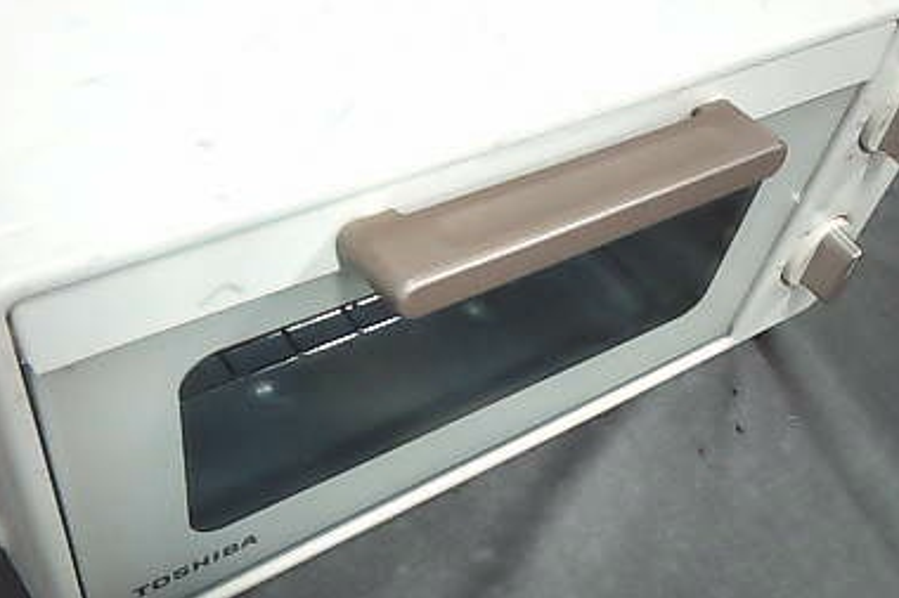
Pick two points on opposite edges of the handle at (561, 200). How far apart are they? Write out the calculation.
Physical span ≈ 2.5 cm
Edges: (551, 168), (579, 253)
Span in pixels = sqrt((579 - 551)^2 + (253 - 168)^2) = 89 px
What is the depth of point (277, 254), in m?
0.257
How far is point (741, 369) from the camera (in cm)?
53.0
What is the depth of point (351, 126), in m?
0.263
